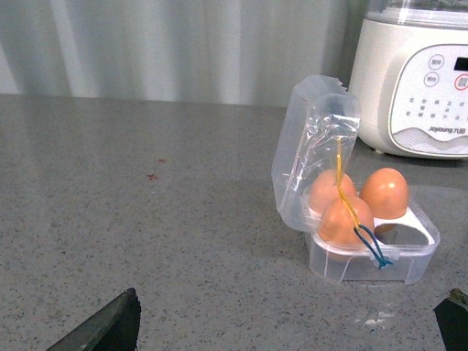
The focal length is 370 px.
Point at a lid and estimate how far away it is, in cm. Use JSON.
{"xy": [322, 116], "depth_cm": 21.8}
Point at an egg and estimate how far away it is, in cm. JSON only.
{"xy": [324, 199], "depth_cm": 26.6}
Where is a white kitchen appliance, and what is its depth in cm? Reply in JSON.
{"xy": [438, 78], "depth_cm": 42.5}
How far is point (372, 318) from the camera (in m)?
0.25
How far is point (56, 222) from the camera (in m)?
0.34
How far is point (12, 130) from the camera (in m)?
0.55
